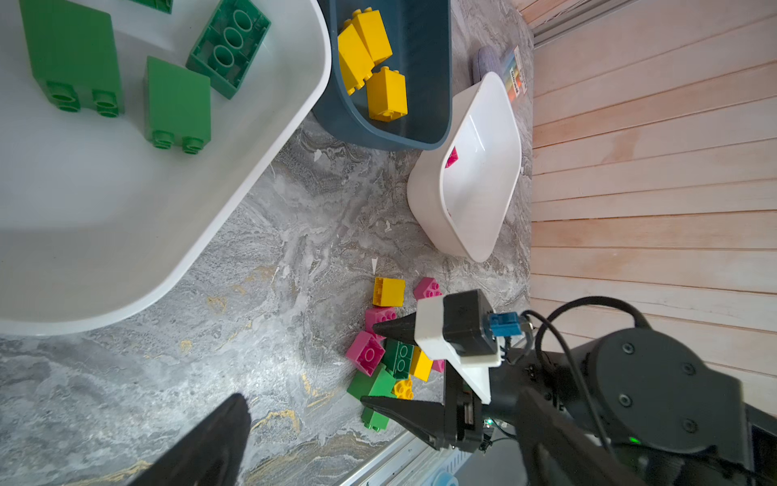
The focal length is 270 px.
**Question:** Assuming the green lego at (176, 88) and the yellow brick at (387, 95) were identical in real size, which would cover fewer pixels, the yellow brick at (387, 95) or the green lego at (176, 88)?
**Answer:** The yellow brick.

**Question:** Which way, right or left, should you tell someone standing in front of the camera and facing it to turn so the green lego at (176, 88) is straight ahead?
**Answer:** Right.

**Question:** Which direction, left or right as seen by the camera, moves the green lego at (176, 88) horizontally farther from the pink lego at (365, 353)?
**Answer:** Left.

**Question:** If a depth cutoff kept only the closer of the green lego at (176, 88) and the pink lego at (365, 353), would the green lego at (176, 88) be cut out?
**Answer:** No.

